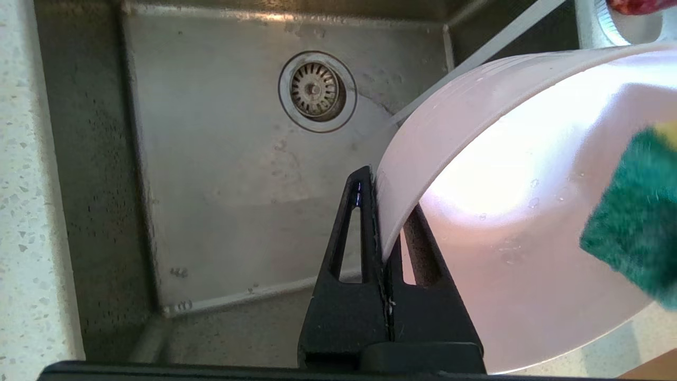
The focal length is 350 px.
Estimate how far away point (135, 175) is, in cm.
39.8
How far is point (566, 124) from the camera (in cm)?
14.8
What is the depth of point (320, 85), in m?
0.507
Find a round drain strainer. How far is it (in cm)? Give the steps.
Location: (318, 98)
Opposite edges: (317, 52), (317, 132)
Apparent size = 132 − 52 = 80 px
True size ≈ 11.8 cm
Distance from the camera = focal length × true size / apparent size = 350 × 11.8 / 80 = 51.6 cm
